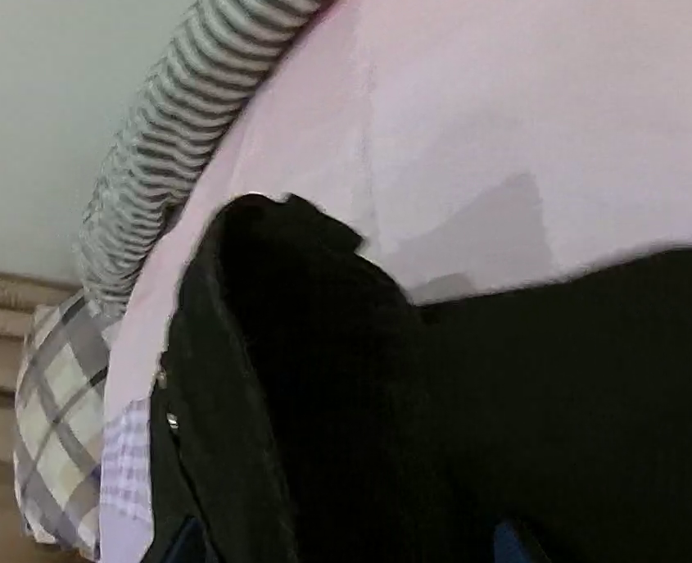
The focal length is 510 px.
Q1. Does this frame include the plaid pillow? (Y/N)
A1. Y

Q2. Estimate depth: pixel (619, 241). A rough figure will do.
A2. around 111 mm

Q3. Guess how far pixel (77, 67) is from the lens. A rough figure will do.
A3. around 536 mm

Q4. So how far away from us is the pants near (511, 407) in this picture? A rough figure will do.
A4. around 119 mm

